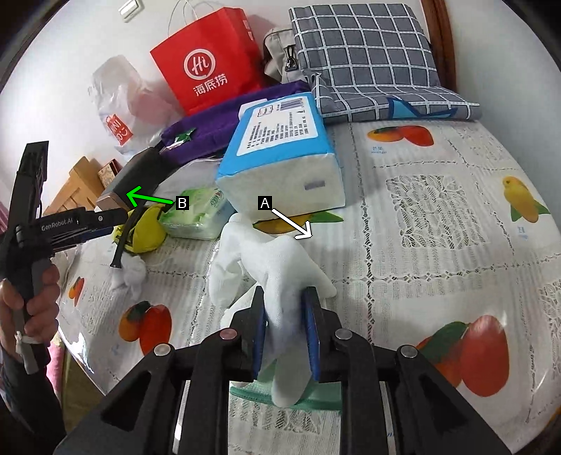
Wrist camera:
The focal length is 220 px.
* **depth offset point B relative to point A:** 9.3 centimetres
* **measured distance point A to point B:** 27.6 centimetres
